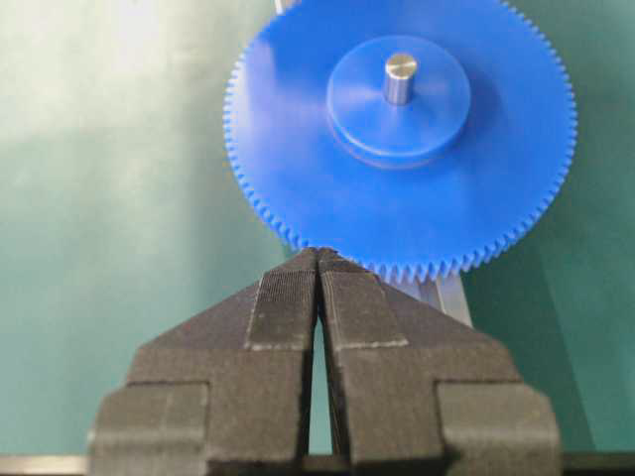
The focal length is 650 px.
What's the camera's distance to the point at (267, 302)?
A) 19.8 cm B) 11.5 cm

B)

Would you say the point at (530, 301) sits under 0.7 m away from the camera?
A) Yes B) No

A)

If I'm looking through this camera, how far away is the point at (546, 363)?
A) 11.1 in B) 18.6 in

A)

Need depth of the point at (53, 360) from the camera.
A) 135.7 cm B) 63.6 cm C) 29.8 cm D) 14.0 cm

C)

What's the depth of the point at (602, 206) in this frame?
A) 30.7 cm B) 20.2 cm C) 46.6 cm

A)

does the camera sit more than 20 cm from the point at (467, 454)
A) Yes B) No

B)

